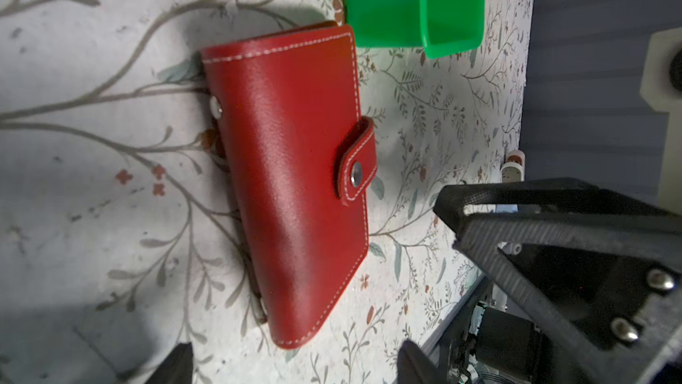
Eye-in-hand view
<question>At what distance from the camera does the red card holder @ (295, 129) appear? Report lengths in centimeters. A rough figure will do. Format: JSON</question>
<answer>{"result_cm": 10}</answer>
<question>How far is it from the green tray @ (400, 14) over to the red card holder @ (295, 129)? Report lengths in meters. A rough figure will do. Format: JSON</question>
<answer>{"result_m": 0.07}</answer>
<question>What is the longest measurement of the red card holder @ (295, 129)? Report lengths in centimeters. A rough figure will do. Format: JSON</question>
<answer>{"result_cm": 10}</answer>
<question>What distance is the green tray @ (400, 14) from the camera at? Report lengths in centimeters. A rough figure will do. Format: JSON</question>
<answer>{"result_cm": 13}</answer>
